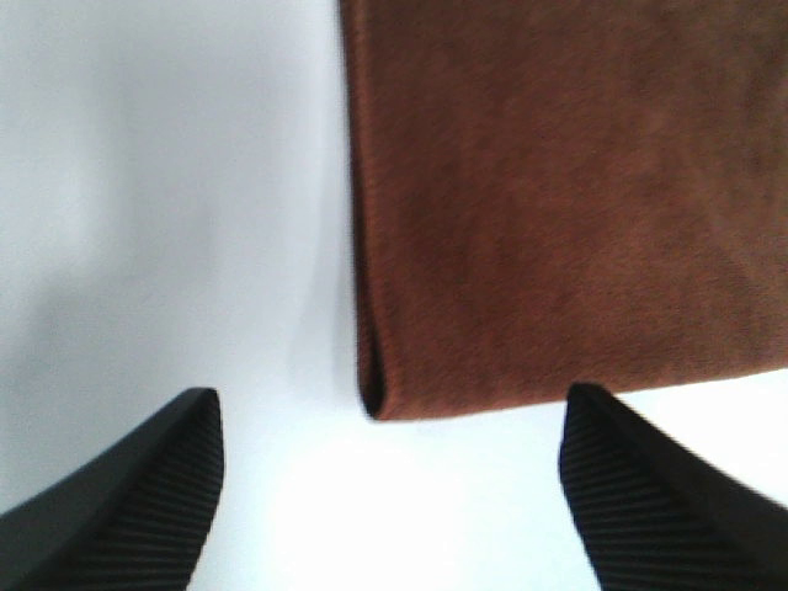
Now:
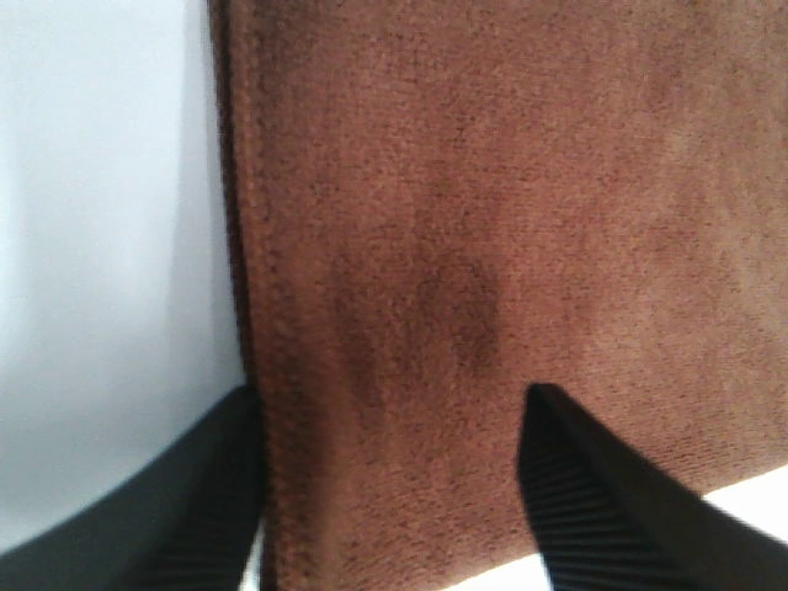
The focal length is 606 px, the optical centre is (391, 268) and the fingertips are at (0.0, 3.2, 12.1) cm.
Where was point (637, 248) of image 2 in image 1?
[628, 193]
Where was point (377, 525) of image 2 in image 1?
[445, 357]
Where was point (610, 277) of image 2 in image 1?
[608, 213]
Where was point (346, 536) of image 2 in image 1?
[425, 360]
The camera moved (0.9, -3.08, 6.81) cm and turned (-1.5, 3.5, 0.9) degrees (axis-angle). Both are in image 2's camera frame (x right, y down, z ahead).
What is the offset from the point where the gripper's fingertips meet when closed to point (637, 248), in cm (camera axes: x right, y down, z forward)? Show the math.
In image 1: (628, 193)
Lens distortion: small
With the camera's turn undone = (628, 193) rotated by (1.5, -3.5, -0.9) degrees = (586, 175)
Parallax in y = 175 − 248 = -73 px
Pixels from centre = 175 − 268 = -93 px
Depth = (focal length × move down − pixels from centre × move ahead) ÷ parallax = (606 × (-3.08) − (-93) × 6.81) ÷ (-73) = (-1866.48 − (-633.33)) ÷ (-73) = -1233.15 ÷ (-73) = 16.9 cm
Right of the camera = (x − centre x) × depth ÷ focal length = (637 − 391) × 16.9 ÷ 606 = 6.9 cm
Down from the camera = (y − centre y) × depth ÷ focal length = (248 − 268) × 16.9 ÷ 606 = -0.6 cm
Offset = (right, down, depth) − fingertips = (6.9, -0.6, 16.9) − (0.0, 3.2, 12.1) = (6.9, -3.8, 4.8) cm
Between the fingers? no
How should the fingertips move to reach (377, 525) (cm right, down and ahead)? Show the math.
In image 1: (445, 357)
Lens distortion: small
With the camera's turn undone = (445, 357) rotated by (1.5, -3.5, -0.9) degrees = (409, 340)
Parallax in y = 340 − 525 = -185 px
Pixels from centre = 340 − 268 = 72 px
Depth = (focal length × move down − pixels from centre × move ahead) ÷ parallax = (606 × (-3.08) − 72 × 6.81) ÷ (-185) = (-1866.48 − 490.32) ÷ (-185) = -2356.8 ÷ (-185) = 12.7 cm
Right of the camera = (x − centre x) × depth ÷ focal length = (377 − 391) × 12.7 ÷ 606 = -0.3 cm
Down from the camera = (y − centre y) × depth ÷ focal length = (525 − 268) × 12.7 ÷ 606 = 5.4 cm
Offset = (right, down, depth) − fingertips = (-0.3, 5.4, 12.7) − (0.0, 3.2, 12.1) = (-0.3, 2.2, 0.6) cm
Between the fingers? no
